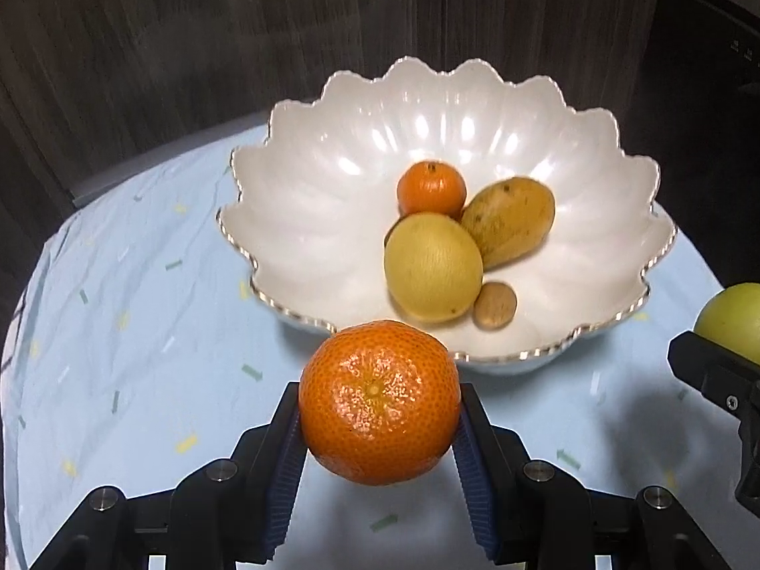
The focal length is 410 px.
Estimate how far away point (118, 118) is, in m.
0.424
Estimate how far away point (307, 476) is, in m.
0.197
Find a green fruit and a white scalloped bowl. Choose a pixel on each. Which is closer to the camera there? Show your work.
Green fruit: at (434, 271), depth ≈ 20.6 cm
White scalloped bowl: at (311, 217), depth ≈ 28.7 cm
Compare the depths: 20.6 < 28.7
Closer: green fruit
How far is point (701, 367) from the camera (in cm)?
10.8
